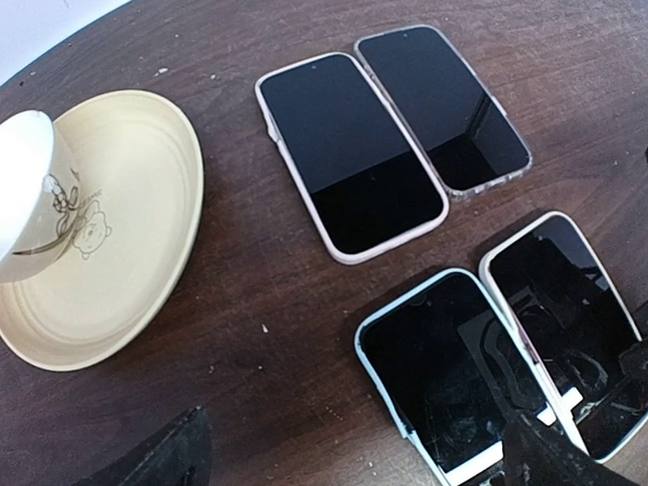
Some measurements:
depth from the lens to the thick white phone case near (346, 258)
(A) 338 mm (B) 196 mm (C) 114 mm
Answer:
B
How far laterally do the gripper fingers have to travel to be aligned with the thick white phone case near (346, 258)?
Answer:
left: 6 mm
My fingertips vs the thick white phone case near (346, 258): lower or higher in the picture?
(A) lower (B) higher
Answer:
A
